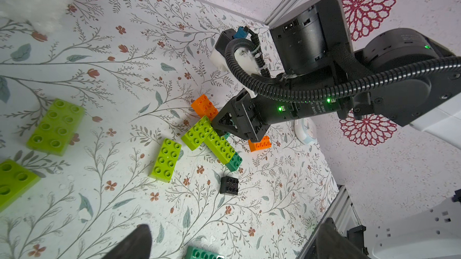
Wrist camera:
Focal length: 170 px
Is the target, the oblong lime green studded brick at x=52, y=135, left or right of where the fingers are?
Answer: Left.
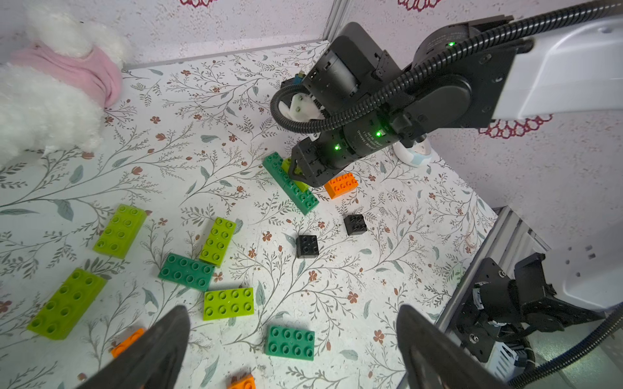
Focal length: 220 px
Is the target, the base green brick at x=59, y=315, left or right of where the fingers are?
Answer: Left.
